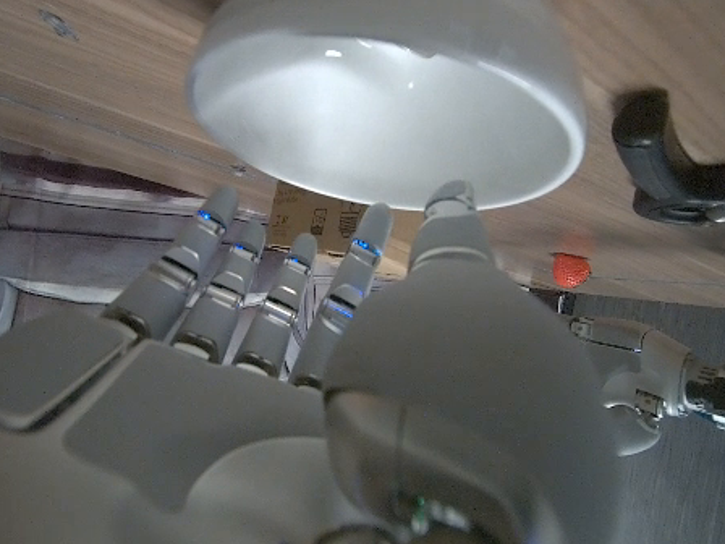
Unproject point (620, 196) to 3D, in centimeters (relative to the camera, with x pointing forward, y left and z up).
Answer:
(31.3, -19.6, 5.3)

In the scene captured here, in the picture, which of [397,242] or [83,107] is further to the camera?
[83,107]

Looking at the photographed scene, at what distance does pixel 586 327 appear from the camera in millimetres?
464

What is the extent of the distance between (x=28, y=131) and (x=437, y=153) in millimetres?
610

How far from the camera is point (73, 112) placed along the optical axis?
0.353 metres

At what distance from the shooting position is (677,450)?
2082mm

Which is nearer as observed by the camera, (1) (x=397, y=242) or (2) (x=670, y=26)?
(2) (x=670, y=26)

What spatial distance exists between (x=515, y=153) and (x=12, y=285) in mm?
771

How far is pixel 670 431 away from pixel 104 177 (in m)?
2.715

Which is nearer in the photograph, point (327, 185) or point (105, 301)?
point (327, 185)

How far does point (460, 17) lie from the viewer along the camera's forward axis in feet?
0.295

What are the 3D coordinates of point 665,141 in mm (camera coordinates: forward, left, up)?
(197, -142, 57)

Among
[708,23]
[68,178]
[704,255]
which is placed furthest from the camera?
[68,178]

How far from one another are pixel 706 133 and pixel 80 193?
0.801 metres

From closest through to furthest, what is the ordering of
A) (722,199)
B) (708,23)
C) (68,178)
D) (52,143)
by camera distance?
(708,23) → (722,199) → (52,143) → (68,178)

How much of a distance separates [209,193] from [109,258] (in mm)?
225

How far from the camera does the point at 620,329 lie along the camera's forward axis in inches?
17.69

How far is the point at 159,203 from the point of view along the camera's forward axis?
2.164ft

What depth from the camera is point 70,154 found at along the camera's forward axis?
0.547 m

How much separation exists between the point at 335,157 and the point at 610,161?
181mm

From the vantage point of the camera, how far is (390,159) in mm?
197

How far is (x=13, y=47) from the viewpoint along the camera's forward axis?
23.9 centimetres

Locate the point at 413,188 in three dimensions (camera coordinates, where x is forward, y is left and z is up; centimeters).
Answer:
(20.0, -2.6, 4.1)
